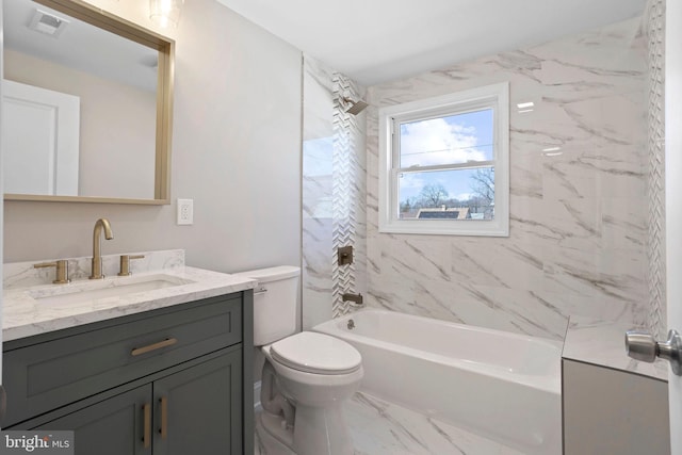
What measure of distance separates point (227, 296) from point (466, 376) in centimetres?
129

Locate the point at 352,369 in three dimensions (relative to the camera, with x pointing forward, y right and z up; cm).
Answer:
(160, 5, -64)

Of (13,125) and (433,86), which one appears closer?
(13,125)

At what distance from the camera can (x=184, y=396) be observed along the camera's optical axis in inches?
45.9

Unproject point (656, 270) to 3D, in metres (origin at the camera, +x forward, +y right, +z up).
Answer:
(1.74, 1.54, -0.21)

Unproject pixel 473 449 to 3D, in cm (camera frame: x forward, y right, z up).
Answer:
(175, 65, -109)

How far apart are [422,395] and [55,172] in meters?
2.01

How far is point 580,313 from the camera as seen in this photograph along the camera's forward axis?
2209 millimetres

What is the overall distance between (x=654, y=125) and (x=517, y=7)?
0.93 metres

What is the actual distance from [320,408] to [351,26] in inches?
82.7

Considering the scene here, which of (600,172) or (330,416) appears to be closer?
(330,416)

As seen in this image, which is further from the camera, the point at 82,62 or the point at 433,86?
the point at 433,86

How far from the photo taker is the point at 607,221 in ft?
6.94

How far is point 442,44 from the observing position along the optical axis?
233 centimetres

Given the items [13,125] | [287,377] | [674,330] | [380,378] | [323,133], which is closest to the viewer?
[674,330]

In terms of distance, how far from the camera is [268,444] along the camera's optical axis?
6.00ft

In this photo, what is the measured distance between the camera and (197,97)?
5.90ft

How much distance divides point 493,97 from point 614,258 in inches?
50.9

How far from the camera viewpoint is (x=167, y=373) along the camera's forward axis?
112cm

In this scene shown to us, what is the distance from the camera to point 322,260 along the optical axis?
260 centimetres

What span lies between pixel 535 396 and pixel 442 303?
1065 mm

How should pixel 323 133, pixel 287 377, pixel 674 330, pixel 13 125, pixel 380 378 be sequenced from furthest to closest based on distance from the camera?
pixel 323 133, pixel 380 378, pixel 287 377, pixel 13 125, pixel 674 330

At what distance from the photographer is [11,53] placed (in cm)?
125
